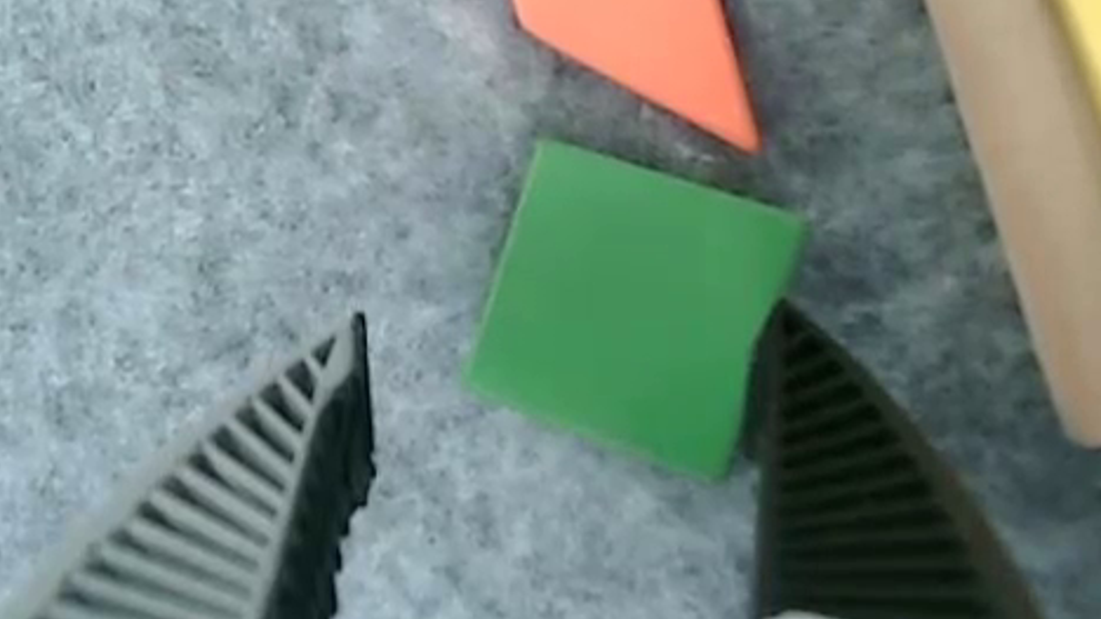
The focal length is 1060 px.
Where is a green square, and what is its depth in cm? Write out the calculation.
Pixel: (638, 288)
Edge pixels: (591, 436), (675, 179)
Size in pixels = √((675 - 591)² + (436 - 179)²) = 270 px
Physical size ≈ 3.5 cm
Distance = focal length × physical size / size in pixels = 1060 × 3.5 / 270 = 13.7 cm
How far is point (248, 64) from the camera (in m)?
0.160
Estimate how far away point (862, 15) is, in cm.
13.8
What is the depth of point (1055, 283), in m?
0.123
